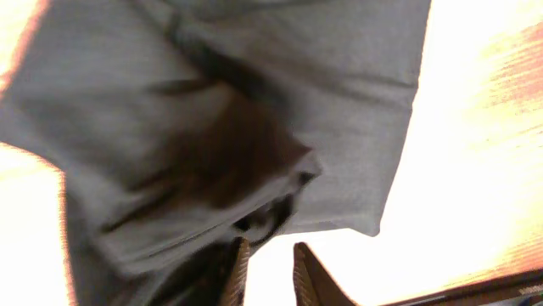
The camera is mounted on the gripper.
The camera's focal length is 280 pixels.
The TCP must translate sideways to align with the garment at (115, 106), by 0.112 metres left.
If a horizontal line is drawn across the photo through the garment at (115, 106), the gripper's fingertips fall below it.
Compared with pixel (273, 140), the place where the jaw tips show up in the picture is lower.
